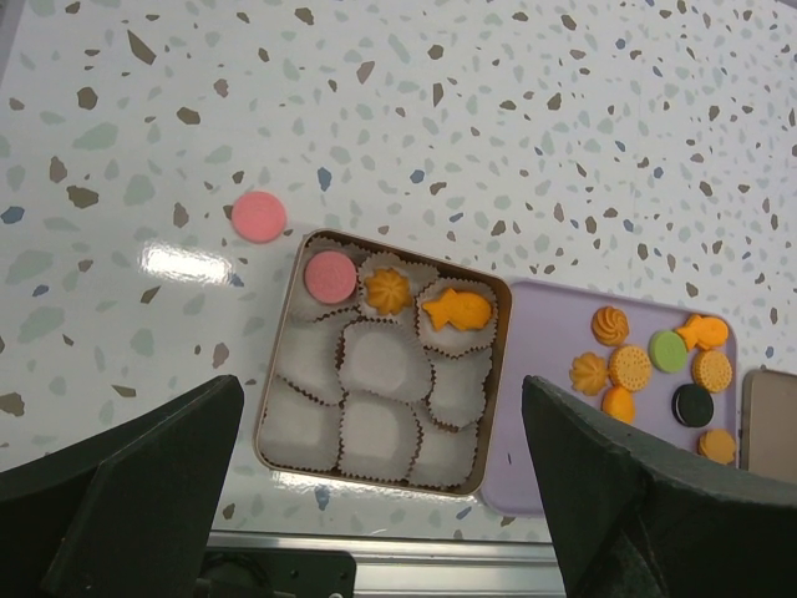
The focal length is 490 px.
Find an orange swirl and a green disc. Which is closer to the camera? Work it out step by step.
Orange swirl: at (386, 290), depth ≈ 42.4 cm
Green disc: at (669, 350), depth ≈ 51.7 cm
Compare the depths: 42.4 < 51.7
Closer to the camera: orange swirl
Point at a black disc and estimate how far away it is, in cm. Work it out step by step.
Location: (693, 404)
Opposite edges: (692, 383), (692, 427)
Size in the image = 427 - 383 = 44 px
Real size ≈ 4.7 cm
Distance = focal length · real size / size in the image = 490 · 4.7 / 44 = 52.3 cm
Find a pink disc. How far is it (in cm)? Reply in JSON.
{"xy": [330, 275], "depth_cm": 40.5}
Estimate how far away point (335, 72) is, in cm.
45.2
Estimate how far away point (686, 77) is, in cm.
58.7
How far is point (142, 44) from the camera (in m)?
0.404
